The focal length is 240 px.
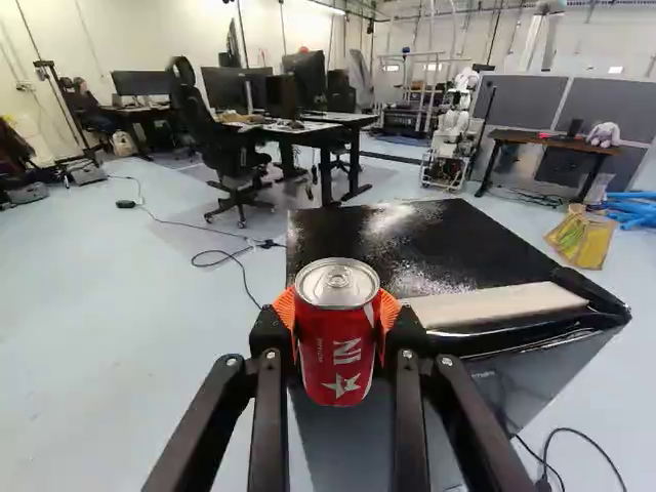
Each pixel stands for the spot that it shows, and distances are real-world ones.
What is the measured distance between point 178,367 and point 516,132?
363.4 cm

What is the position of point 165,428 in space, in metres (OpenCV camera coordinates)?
(-0.628, 0.636, 0.879)

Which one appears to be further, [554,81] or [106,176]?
[106,176]

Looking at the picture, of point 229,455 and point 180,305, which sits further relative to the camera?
point 180,305

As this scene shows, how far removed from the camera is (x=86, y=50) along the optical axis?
3575 mm

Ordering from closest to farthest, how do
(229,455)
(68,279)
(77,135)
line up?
1. (229,455)
2. (68,279)
3. (77,135)

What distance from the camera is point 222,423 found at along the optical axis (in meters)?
0.108

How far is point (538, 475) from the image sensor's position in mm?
791

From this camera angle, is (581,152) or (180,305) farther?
(581,152)

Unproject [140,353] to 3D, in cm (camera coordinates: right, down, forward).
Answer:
(-92.3, 46.0, 113.8)

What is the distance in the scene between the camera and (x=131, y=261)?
68.33 inches

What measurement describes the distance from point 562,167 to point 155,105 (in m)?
5.745

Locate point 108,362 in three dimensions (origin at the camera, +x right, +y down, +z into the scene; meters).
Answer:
(-1.046, 0.489, 1.095)

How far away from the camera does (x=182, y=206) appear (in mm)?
2547

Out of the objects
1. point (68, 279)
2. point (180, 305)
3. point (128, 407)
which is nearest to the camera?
point (128, 407)

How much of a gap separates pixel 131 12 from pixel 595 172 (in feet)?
22.042

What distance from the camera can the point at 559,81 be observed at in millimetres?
2430

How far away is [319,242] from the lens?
479 millimetres

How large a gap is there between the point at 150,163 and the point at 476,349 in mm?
5175

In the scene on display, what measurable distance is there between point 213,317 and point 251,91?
2212 millimetres

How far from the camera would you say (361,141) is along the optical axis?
503.8 centimetres

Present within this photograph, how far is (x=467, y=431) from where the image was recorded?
3.70 inches

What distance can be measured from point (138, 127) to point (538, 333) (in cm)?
598.7
